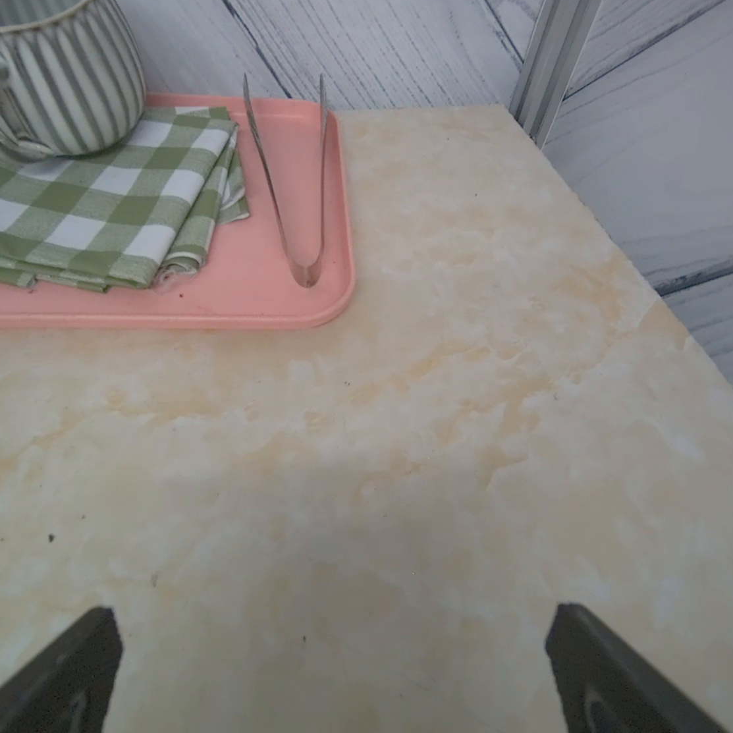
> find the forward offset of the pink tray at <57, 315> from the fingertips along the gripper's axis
roughly 0.140 metres
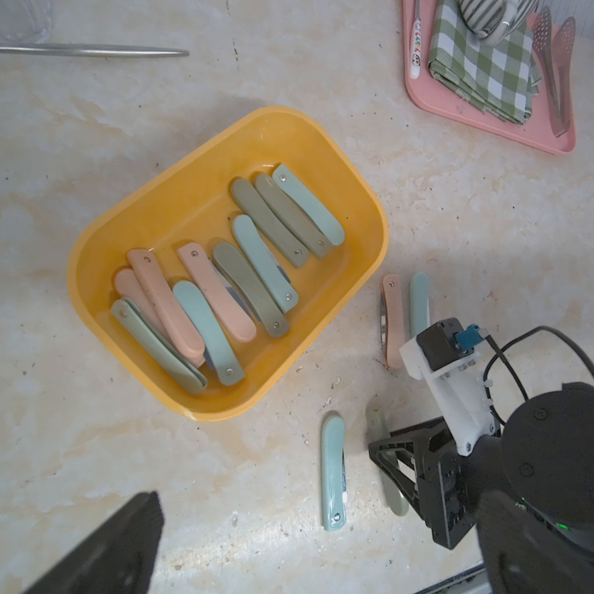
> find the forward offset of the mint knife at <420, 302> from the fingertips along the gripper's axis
roughly 0.279 metres
